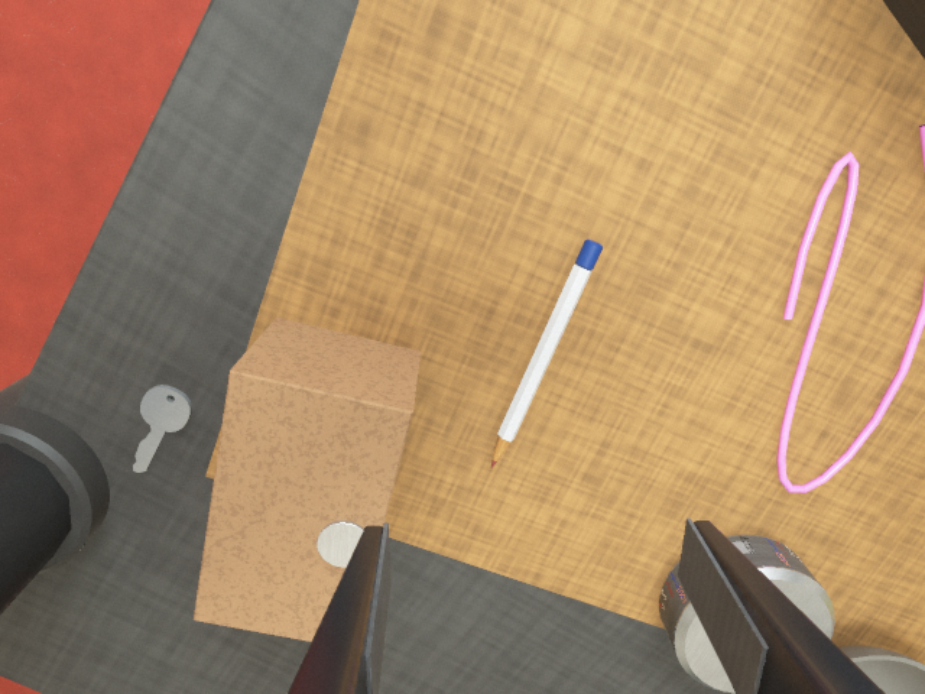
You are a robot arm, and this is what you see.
Question: What's the camera's distance to the coin, in inches?
Answer: 10.1 in

Question: What's the camera's distance to the key, in inches?
Answer: 12.3 in

Question: What's the camera's distance to the pencil, in inches?
Answer: 11.7 in

Question: What's the camera's distance to the box at (299,470), in inches?
Answer: 9.8 in

Question: What's the camera's distance to the spot at (20,619), in inches?
Answer: 14.0 in

Question: What's the camera's distance to the spot at (645,551), in inches?
Answer: 13.7 in

